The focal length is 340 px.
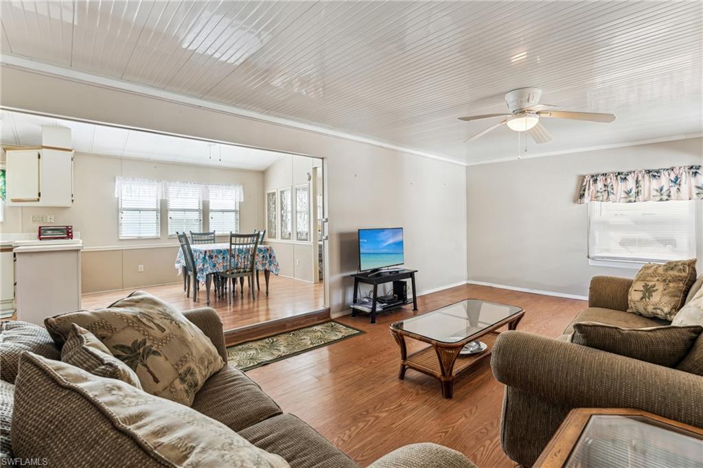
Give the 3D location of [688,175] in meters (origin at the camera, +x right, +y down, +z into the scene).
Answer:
(4.31, -0.75, 4.28)

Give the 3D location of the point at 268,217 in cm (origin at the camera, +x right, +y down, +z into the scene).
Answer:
(-195, -39, 789)

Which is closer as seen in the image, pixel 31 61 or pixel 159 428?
pixel 159 428

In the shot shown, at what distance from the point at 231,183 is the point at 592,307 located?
6699 millimetres

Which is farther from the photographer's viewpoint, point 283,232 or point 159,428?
point 283,232

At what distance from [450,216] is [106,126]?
202 inches

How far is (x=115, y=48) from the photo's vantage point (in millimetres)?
2246

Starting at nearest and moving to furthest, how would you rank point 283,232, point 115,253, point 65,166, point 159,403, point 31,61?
point 159,403, point 31,61, point 65,166, point 115,253, point 283,232

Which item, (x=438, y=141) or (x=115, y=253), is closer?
(x=438, y=141)

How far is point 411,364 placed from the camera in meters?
2.62

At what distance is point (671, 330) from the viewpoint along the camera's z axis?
4.33ft

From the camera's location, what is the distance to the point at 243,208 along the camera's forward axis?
756 centimetres

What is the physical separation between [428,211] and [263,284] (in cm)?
346

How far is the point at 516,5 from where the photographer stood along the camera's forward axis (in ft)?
5.98

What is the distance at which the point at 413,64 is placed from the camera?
2521 millimetres

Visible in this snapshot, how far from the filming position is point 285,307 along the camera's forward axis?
181 inches

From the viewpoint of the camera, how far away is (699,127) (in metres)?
4.08

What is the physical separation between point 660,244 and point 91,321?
6.15 m

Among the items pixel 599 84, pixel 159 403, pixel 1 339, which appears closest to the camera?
pixel 159 403

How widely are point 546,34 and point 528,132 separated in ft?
4.61

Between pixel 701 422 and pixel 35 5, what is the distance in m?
3.45

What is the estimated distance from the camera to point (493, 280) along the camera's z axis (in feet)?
20.2

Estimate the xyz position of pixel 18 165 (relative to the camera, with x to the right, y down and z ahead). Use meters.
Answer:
(-4.24, -0.86, 4.27)
